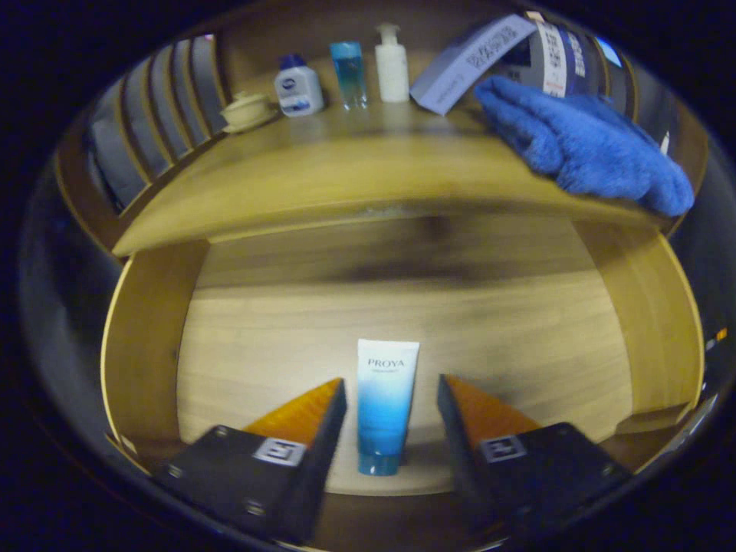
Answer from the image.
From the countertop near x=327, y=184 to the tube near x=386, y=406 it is 0.182 metres.
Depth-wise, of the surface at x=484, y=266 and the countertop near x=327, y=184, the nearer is the countertop near x=327, y=184.
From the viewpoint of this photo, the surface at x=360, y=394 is 0.172 metres away.
